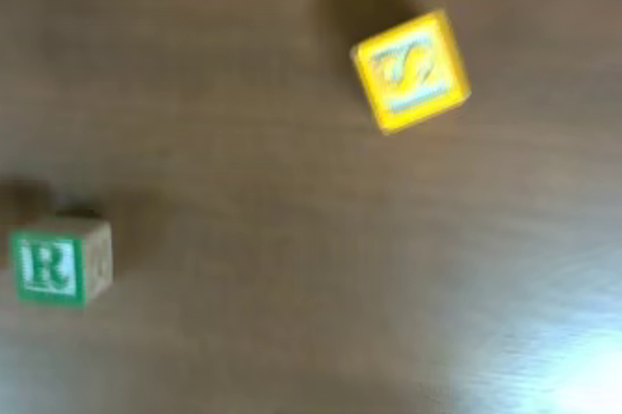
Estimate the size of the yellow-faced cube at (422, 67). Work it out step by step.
Real size ≈ 3.3 cm
Endpoints: (366, 90), (457, 54)
Size in pixels = √((457 - 366)² + (90 - 54)²) = 98 px
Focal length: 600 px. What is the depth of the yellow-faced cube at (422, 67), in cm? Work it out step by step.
Distance = focal length × real size / size in pixels = 600 × 3.3 / 98 = 20.2 cm
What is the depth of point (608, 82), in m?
0.228
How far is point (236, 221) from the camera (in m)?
0.262
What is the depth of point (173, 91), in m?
0.248
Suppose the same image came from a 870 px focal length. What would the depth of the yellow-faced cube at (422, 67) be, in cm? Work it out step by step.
Distance = focal length × real size / size in pixels = 870 × 3.3 / 98 = 29.3 cm
